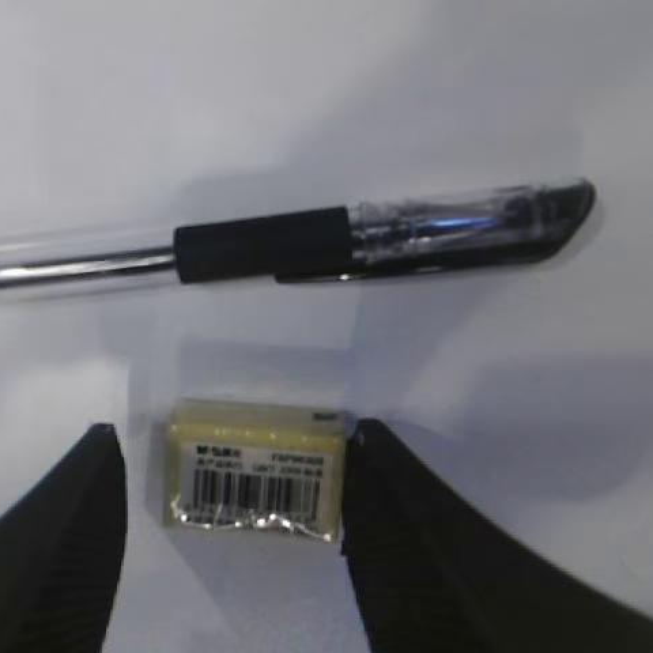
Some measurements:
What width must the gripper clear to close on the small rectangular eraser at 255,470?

2.2 cm wide.

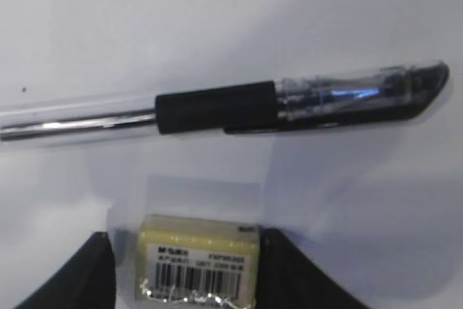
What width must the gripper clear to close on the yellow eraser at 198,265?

2.1 cm wide.

